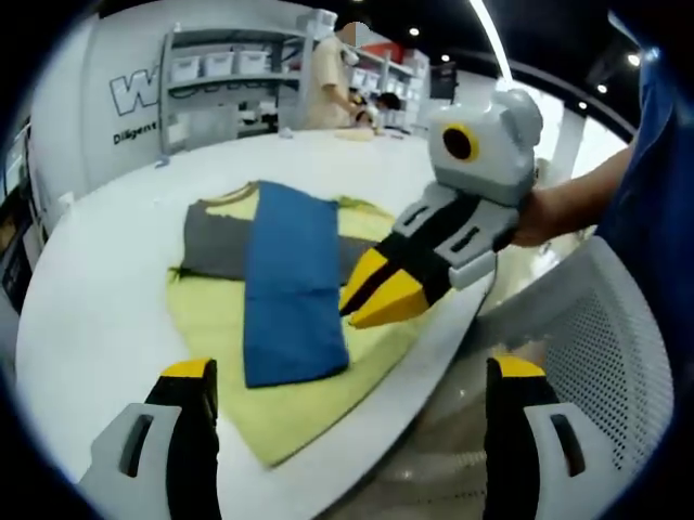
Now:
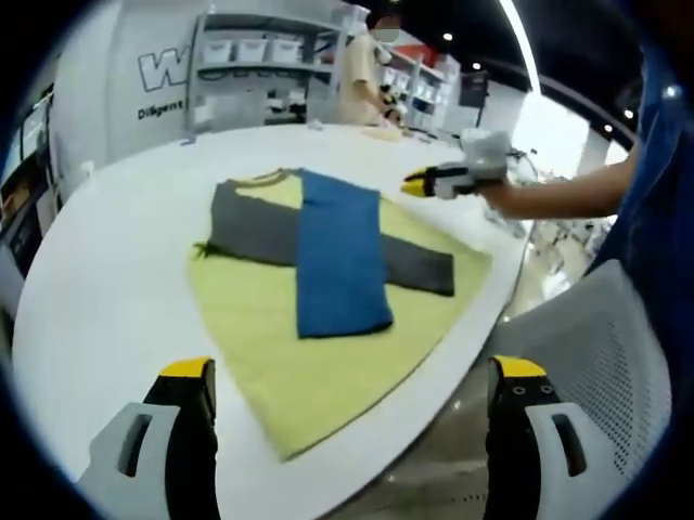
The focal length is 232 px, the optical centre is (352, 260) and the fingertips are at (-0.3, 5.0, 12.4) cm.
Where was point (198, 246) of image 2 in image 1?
[173, 269]
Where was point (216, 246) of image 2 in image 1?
[188, 268]
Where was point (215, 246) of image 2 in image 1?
[187, 268]
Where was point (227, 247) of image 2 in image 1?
[198, 268]
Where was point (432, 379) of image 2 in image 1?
[410, 377]
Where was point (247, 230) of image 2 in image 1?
[218, 248]
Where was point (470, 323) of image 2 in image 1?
[446, 317]
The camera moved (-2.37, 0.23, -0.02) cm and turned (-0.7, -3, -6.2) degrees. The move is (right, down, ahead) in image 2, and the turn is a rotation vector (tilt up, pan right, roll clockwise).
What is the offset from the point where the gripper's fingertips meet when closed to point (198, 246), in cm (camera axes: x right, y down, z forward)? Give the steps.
In image 1: (173, 269)
Lens distortion: too large to triangulate
Estimated depth ≈ 23.2 cm
Right of the camera ≈ -18.3 cm
Down from the camera ≈ -1.7 cm
From the fingertips = (right, down, depth) - fingertips = (-18.3, -1.7, 23.2) - (-0.3, 5.0, 12.4) = (-18.0, -6.7, 10.8) cm
Between the fingers? no
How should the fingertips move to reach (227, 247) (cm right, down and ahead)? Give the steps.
In image 1: (198, 268)
Lens distortion: too large to triangulate
Estimated depth ≈ 24.8 cm
Right of the camera ≈ -15.0 cm
Down from the camera ≈ -1.5 cm
From the fingertips = (right, down, depth) - fingertips = (-15.0, -1.5, 24.8) - (-0.3, 5.0, 12.4) = (-14.7, -6.5, 12.4) cm
Between the fingers? no
